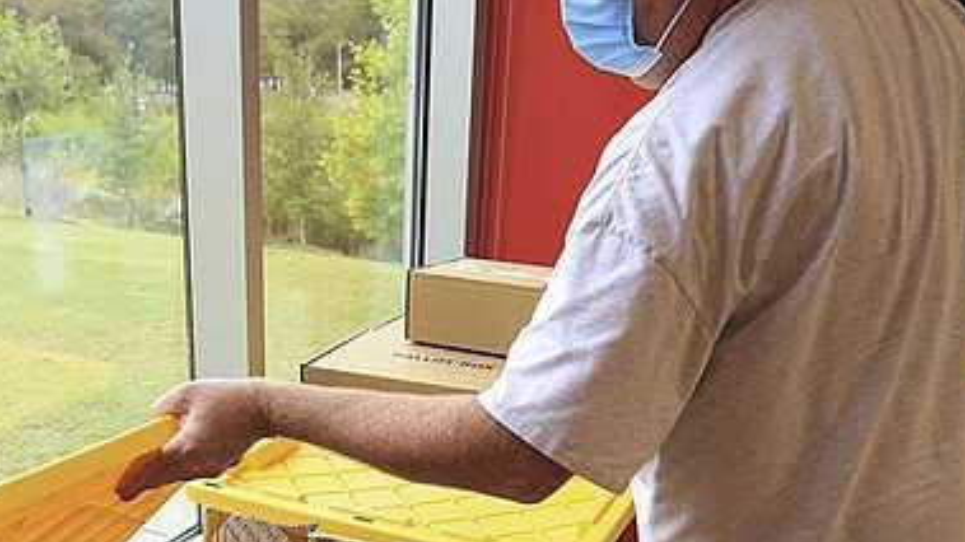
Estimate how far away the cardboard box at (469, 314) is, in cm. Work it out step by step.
Edges: (405, 282), (547, 282)
Actual span ≈ 23.1 cm
Span in pixels = 547 - 405 = 142 px
Focal length ≈ 1070 px
Depth = focal length × actual span / span in pixels = 1070 × 23.1 / 142 = 174.1 cm
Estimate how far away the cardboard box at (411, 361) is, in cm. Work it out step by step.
Edges: (302, 362), (493, 380)
Actual span ≈ 29.5 cm
Span in pixels = √((493 - 302)² + (380 - 362)²) = 192 px
Depth = focal length × actual span / span in pixels = 1070 × 29.5 / 192 = 164.4 cm
